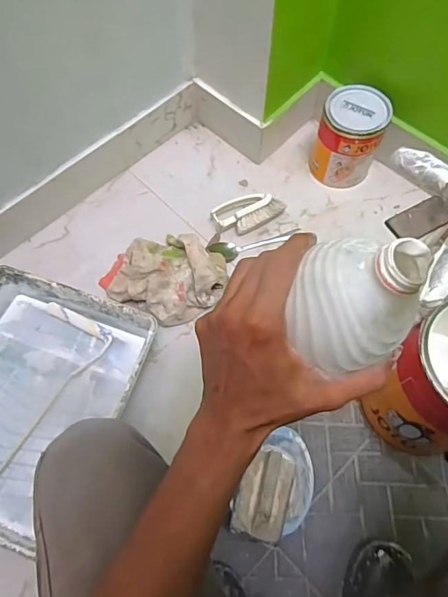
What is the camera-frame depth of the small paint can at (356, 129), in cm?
79.6
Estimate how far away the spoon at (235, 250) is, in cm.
78.4
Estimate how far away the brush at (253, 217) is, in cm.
80.3
